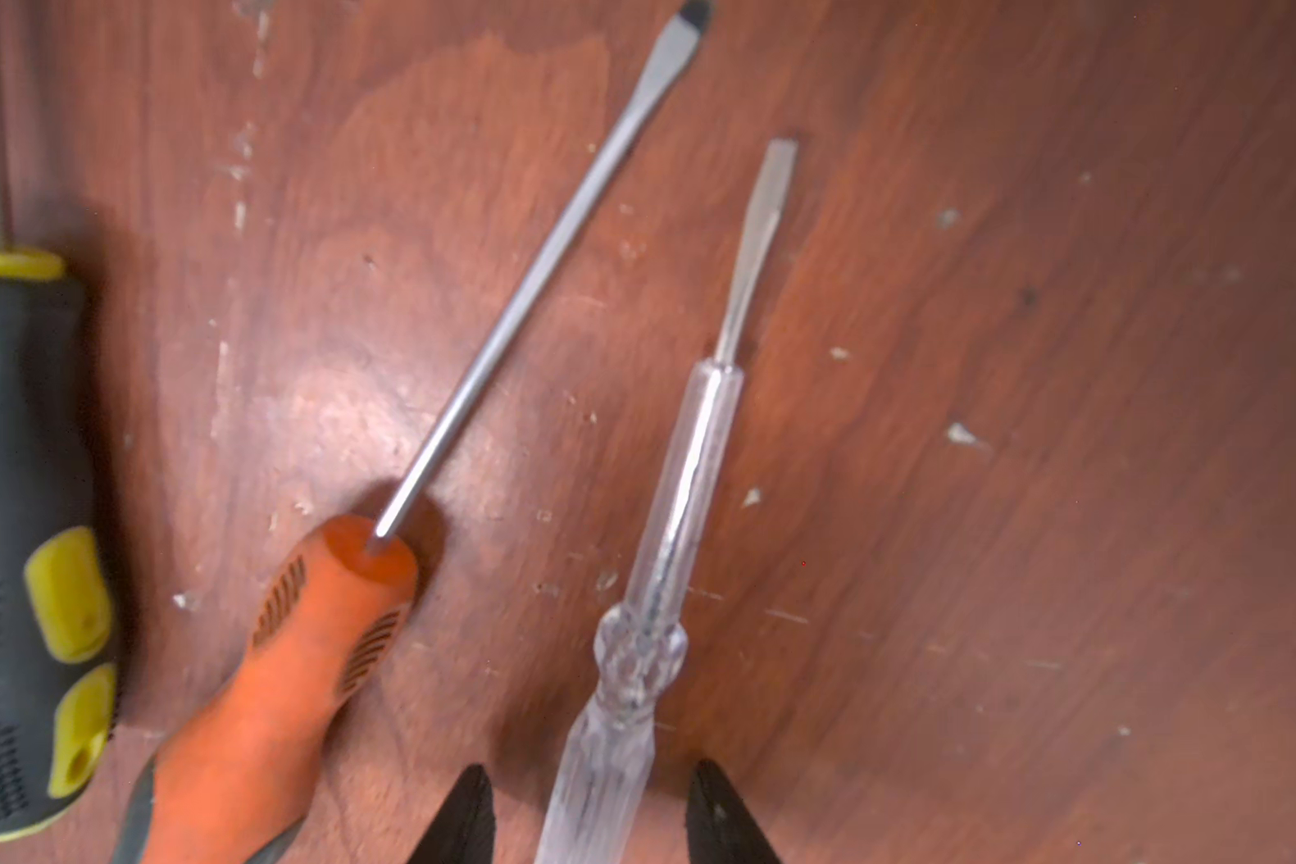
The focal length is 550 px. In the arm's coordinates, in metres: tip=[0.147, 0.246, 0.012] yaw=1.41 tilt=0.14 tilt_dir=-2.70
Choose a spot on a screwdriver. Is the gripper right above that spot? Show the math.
Screwdriver: pixel (225, 787)
Going straight down, the gripper lands at: (590, 795)
Error right in the image ≈ -0.052 m
Error up in the image ≈ 0.013 m
Image right, in the arm's axes = (cos(yaw), sin(yaw)) = (cos(1.41), sin(1.41)) = (0.160, 0.987)
Image up, in the arm's axes = (-sin(yaw), cos(yaw)) = (-0.987, 0.160)
Move = error right * image right + error up * image up = -0.052 * (0.160, 0.987) + 0.013 * (-0.987, 0.160) = (-0.021, -0.049) m
Target = tip + move = (0.147, 0.246) + (-0.021, -0.049) = (0.126, 0.197) m
Distance to move = sqrt((-0.021)^2 + (-0.049)^2) = 0.053 m
Lined up (within 0.02 m)? 0.053 >= 0.02, so no
